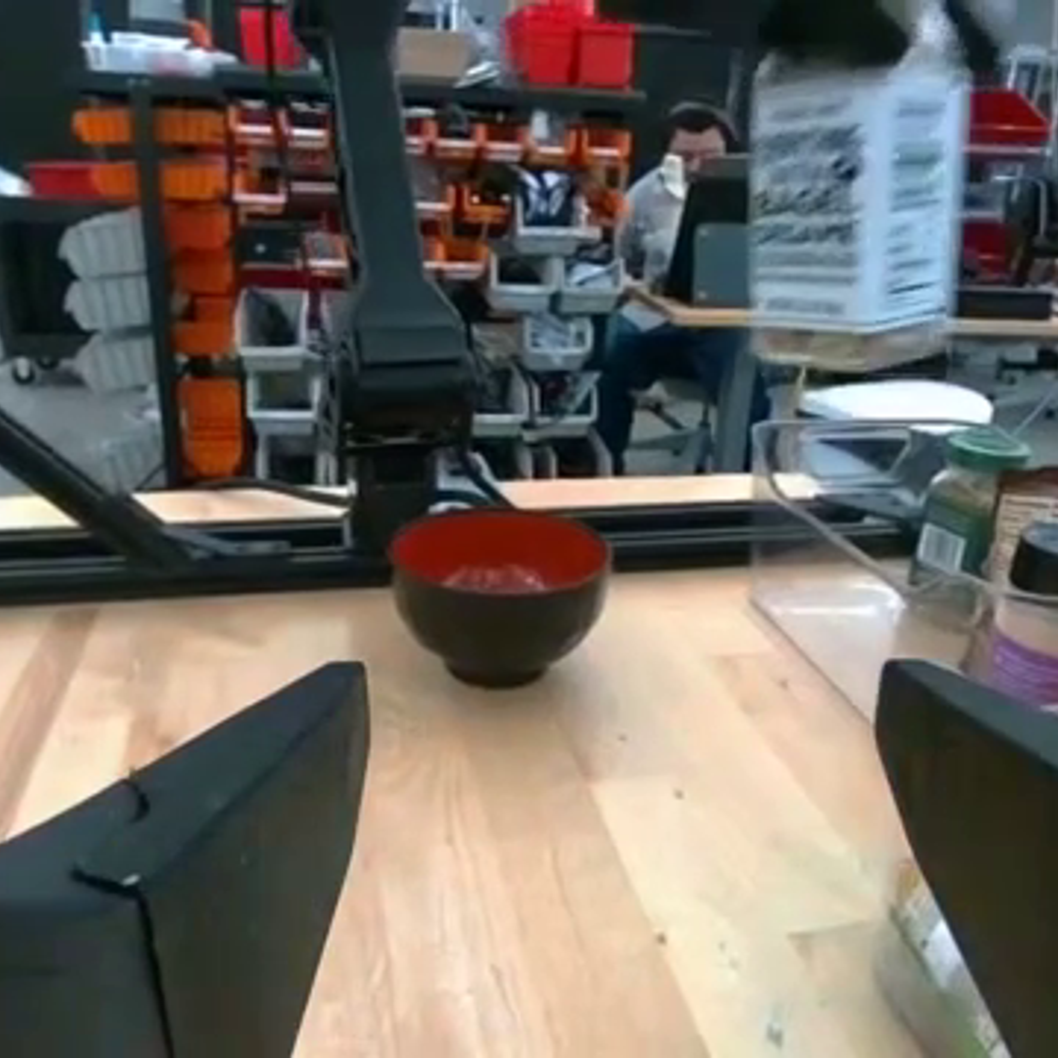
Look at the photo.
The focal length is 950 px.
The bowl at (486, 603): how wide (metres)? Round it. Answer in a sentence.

A gripper closing on the bowl at (486, 603) needs an opening of about 0.10 m.

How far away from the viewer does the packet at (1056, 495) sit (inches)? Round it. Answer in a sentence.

The packet at (1056, 495) sits 18 in from the camera.

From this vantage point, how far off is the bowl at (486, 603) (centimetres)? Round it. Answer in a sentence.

The bowl at (486, 603) has a depth from the camera of 44 cm.

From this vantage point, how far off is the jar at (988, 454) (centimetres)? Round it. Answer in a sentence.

The jar at (988, 454) is at a depth of 50 cm.

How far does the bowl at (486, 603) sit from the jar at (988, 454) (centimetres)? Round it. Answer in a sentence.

As the crow flies, the jar at (988, 454) to the bowl at (486, 603) is 28 cm.

